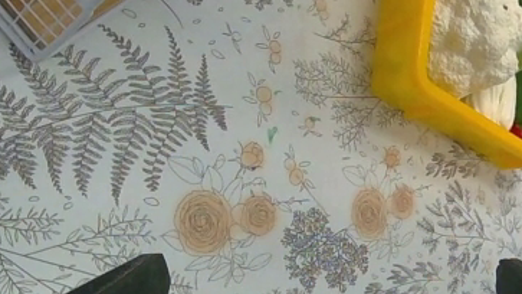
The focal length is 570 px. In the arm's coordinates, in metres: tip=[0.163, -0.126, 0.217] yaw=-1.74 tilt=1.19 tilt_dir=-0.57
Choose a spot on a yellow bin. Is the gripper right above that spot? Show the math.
Yellow bin: pixel (401, 84)
Spot straight below the gripper: (63, 275)
Error right in the picture ≈ 0.210 m
Error up in the picture ≈ 0.143 m
Picture right, in the arm's axes = (cos(yaw), sin(yaw)) = (cos(-1.74), sin(-1.74)) = (-0.168, -0.986)
Picture up, in the arm's axes = (-sin(yaw), cos(yaw)) = (0.986, -0.168)
Move = error right × picture right + error up × picture up = 0.210 × (-0.168, -0.986) + 0.143 × (0.986, -0.168) = (0.106, -0.231) m
New position = tip + move = (0.163, -0.126) + (0.106, -0.231) = (0.269, -0.357) m
Length of the move = √(0.106² + (-0.231)²) = 0.254 m
Lined up (within 0.02 m)? 0.254 ≥ 0.02, so no
